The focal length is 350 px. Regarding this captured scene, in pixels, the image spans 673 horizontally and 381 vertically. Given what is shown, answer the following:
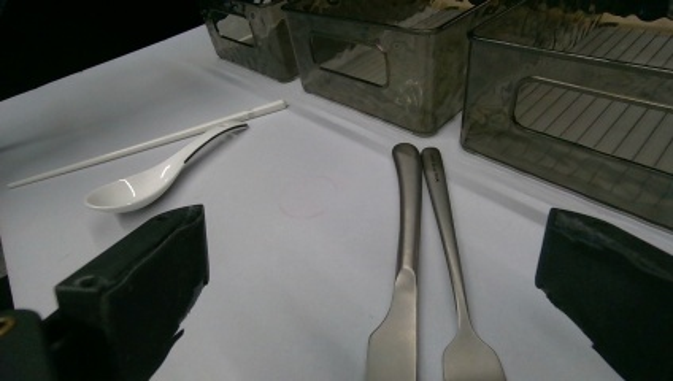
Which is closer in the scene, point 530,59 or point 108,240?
point 530,59

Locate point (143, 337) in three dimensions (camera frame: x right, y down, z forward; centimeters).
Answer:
(-3.7, 2.9, 6.7)

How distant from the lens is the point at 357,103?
0.928 feet

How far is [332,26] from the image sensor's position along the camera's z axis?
25.1 centimetres

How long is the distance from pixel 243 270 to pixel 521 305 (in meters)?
0.140

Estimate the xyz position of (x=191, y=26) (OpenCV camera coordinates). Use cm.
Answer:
(-26.3, -29.9, 62.4)

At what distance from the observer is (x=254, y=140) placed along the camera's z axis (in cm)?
28.7

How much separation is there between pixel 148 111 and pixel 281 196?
8.82 inches

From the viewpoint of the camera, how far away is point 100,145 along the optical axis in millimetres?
326

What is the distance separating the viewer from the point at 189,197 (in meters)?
0.247

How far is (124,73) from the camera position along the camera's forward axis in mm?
459

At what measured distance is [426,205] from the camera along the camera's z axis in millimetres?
205

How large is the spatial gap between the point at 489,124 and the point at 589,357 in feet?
0.425

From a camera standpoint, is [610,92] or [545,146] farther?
[545,146]

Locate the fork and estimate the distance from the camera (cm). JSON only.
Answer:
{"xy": [445, 230], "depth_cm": 18.5}

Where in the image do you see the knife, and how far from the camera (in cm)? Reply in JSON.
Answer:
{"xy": [408, 230], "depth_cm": 18.9}

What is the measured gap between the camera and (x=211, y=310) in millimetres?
177

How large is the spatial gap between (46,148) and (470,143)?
1.292 ft
